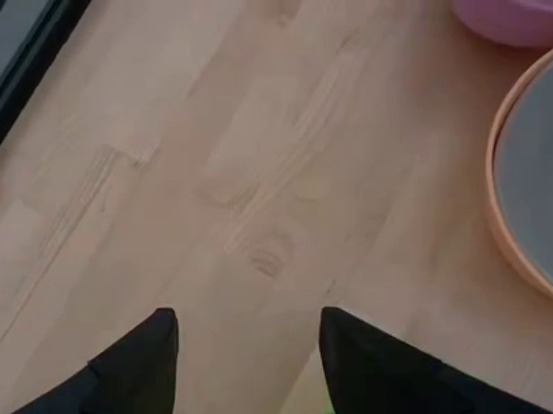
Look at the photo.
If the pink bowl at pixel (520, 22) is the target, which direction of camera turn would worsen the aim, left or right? Left
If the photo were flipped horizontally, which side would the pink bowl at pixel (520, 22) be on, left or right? Left
